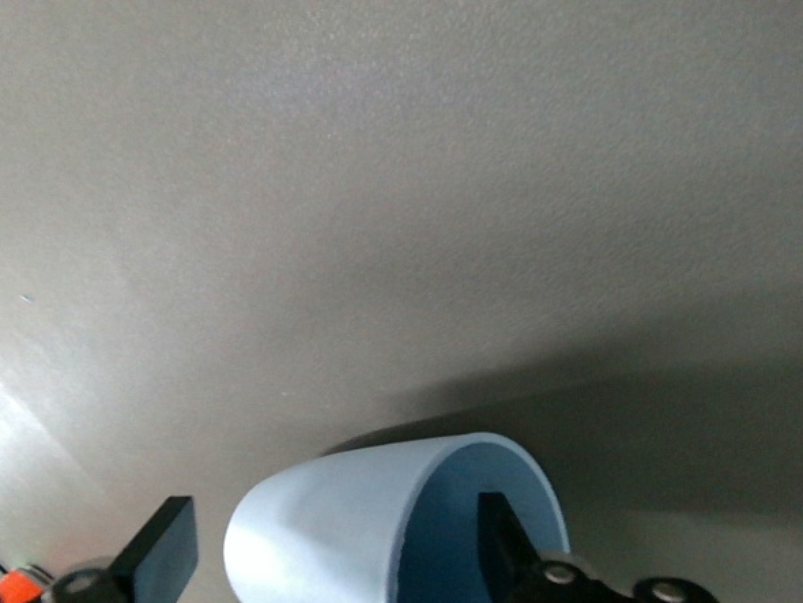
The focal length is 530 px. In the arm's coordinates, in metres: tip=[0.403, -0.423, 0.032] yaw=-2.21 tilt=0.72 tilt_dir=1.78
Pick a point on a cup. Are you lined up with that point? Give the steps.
Cup: pixel (342, 546)
Spot straight below the gripper: (338, 532)
Offset right in the picture ≈ 0.014 m
Offset up in the picture ≈ 0.024 m (measured parallel to the ground, though from here the point appears below the landing spot)
Picture right, in the arm's axes = (cos(yaw), sin(yaw)) = (cos(-2.21), sin(-2.21)) = (-0.597, -0.803)
Picture up, in the arm's axes = (-sin(yaw), cos(yaw)) = (0.803, -0.597)
Move = offset right · picture right + offset up · picture up = 0.014 · (-0.597, -0.803) + 0.024 · (0.803, -0.597) = (0.011, -0.026) m
New position = tip + move = (0.403, -0.423) + (0.011, -0.026) = (0.414, -0.449) m
Length of the move = √(0.011² + (-0.026)²) = 0.028 m
Lined up (within 0.02 m)? 0.028 ≥ 0.02, so no
